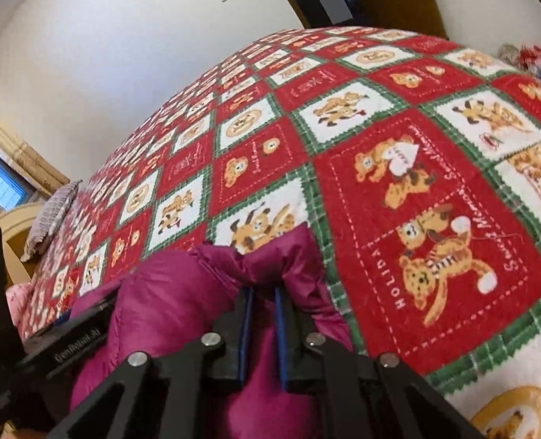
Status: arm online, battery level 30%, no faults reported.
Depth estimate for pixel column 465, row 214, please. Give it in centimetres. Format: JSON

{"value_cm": 8.9}

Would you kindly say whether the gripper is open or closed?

Partly closed, around some fabric

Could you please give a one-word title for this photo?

Bedroom

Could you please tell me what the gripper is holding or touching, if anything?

A crumpled magenta cloth

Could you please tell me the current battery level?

The battery level is 30%.

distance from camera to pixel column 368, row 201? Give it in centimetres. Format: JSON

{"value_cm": 12.6}

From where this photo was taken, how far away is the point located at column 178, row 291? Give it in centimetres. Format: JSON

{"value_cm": 10.4}

